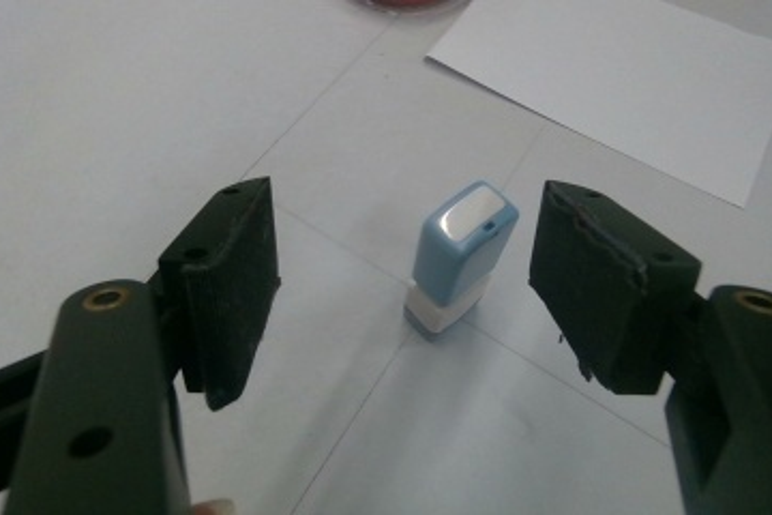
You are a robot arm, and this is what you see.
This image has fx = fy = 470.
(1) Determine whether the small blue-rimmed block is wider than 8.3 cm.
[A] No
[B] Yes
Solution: A
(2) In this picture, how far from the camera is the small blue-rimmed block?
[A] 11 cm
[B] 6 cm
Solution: A
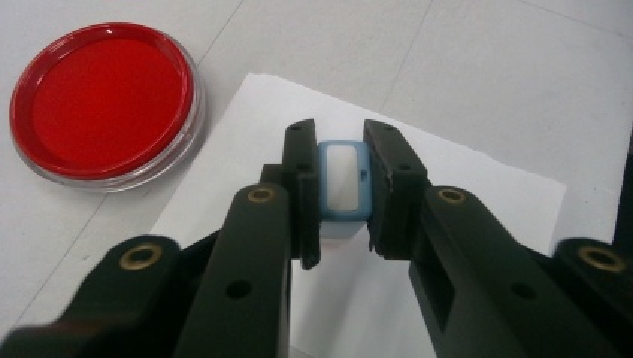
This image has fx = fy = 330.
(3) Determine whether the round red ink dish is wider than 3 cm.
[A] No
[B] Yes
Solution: B
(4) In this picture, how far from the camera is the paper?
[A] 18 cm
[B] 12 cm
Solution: B
